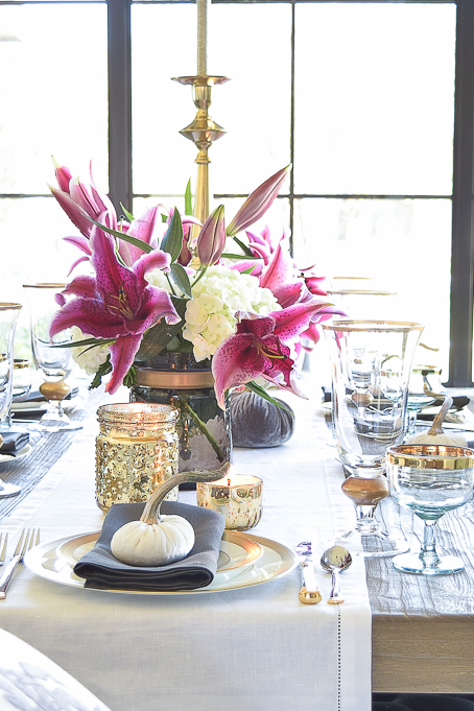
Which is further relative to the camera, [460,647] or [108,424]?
[108,424]

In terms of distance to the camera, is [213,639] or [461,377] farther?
[461,377]

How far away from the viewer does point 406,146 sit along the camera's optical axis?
3937 millimetres

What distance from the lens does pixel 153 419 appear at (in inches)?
50.3

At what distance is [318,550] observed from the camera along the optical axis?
1.17m

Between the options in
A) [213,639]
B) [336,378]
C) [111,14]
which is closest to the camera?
[213,639]

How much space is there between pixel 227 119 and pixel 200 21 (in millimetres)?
2281

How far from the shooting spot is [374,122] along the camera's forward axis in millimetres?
3944

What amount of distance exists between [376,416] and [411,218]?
9.31ft

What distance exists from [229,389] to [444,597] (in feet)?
1.33

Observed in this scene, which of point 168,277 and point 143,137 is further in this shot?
point 143,137

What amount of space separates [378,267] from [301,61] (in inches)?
30.6

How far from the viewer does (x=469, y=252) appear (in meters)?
3.90

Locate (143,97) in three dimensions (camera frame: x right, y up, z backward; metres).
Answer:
(-0.34, 0.92, -3.93)

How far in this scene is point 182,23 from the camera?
12.9ft

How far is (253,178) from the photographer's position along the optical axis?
13.1ft

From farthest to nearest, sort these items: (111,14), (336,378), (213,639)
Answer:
(111,14) > (336,378) > (213,639)

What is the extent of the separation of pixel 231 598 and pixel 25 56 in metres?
3.33

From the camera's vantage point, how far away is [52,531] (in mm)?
1259

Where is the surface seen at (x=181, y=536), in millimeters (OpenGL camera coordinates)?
(-54, -174, -1027)

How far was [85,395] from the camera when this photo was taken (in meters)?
2.45

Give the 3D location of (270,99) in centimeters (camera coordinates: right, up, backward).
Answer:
(12, 91, -394)

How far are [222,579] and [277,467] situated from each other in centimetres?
67
